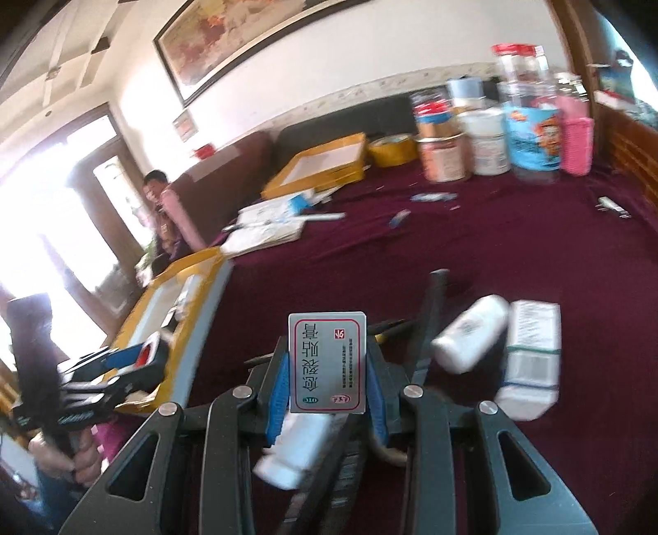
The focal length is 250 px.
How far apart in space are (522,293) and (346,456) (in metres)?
0.201

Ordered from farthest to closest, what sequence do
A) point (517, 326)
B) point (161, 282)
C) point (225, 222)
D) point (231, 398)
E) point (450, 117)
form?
point (225, 222) → point (161, 282) → point (450, 117) → point (517, 326) → point (231, 398)

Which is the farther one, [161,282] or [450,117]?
[161,282]

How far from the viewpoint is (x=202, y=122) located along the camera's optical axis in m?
1.873

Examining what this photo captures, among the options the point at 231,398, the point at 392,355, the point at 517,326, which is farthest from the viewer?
the point at 392,355

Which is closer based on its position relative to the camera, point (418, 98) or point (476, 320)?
point (476, 320)

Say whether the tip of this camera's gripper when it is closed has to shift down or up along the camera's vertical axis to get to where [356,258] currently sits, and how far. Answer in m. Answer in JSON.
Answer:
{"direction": "up", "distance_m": 0.058}

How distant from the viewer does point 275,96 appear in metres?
1.549

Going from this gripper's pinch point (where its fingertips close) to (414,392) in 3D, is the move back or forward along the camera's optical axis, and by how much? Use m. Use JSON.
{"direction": "back", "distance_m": 0.053}

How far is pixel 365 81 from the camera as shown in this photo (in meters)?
1.290

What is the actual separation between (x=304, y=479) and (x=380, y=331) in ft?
0.443

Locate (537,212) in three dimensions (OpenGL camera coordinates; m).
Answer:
(0.274, 0.083, -0.239)

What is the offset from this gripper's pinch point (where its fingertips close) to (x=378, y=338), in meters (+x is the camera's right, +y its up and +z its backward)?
(0.041, -0.015, -0.076)

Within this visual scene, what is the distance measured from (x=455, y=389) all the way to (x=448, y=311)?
0.244 feet

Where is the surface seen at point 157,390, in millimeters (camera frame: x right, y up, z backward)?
(-176, -118, -196)

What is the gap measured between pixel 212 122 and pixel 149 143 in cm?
123.2

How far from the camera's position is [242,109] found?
5.569ft

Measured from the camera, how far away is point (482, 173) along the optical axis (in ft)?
1.147

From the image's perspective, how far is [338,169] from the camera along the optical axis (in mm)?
487

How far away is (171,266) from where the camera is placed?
16.82 inches

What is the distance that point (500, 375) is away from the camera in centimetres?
14.3

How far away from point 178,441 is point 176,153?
3.123 m

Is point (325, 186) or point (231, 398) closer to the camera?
point (231, 398)

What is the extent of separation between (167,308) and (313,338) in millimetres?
415

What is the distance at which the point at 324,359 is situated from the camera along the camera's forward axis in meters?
0.097

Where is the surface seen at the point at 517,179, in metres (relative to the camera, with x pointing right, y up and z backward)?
(0.310, 0.159, -0.306)

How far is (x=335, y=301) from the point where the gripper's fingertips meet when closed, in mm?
141
